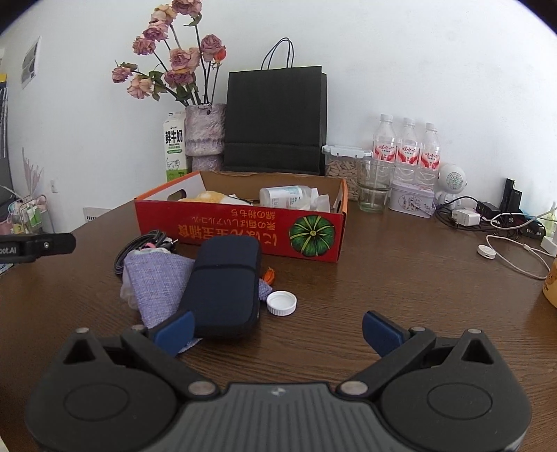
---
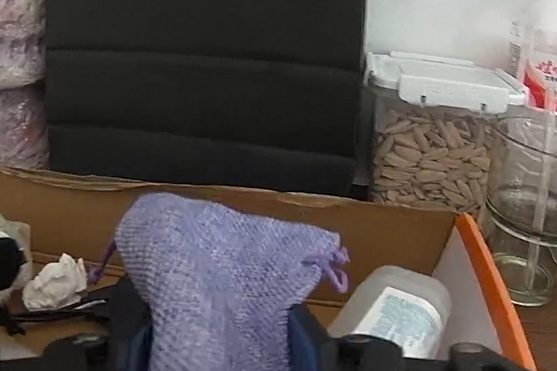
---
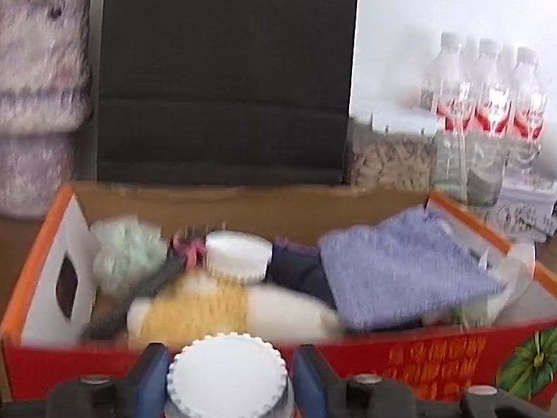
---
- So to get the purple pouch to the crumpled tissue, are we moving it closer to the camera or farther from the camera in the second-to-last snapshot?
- farther
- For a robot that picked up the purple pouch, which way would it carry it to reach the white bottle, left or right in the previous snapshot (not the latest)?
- right
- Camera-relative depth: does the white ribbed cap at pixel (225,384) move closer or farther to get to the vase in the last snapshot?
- farther
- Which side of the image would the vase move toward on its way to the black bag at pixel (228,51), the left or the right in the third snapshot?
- right
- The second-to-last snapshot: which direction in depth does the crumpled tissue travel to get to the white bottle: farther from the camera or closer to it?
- closer
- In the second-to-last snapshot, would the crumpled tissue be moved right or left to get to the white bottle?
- right
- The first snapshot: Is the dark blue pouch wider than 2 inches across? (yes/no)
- yes
